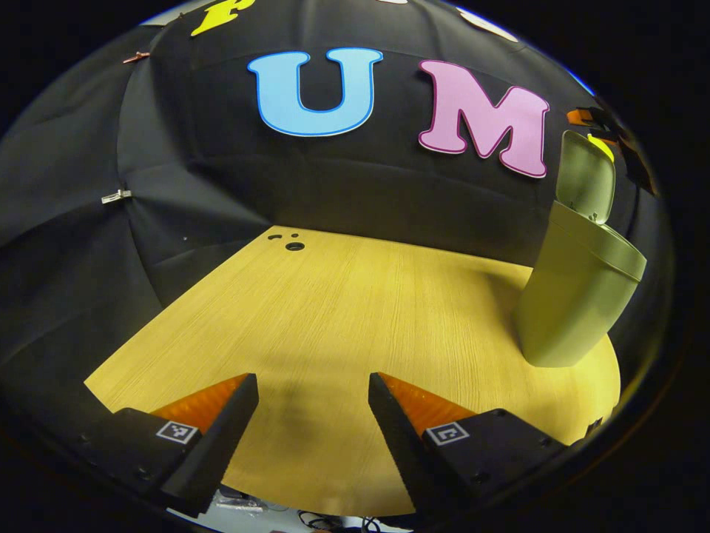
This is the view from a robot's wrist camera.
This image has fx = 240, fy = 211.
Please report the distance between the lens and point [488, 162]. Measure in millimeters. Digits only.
468
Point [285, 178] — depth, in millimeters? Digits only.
574
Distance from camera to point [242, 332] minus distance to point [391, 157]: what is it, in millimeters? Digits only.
-177
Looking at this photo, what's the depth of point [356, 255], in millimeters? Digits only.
624
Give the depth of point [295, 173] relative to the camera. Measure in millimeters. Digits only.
565
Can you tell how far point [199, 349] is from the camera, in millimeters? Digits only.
282
